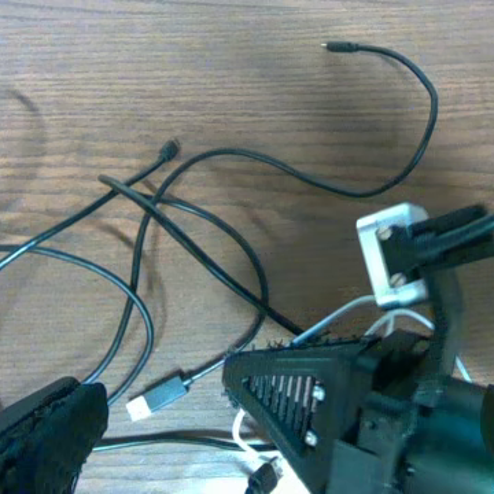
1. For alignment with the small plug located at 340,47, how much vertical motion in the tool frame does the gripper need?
up by 59 mm
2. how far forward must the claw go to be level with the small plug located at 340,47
332 mm
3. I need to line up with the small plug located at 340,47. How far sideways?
right by 36 mm
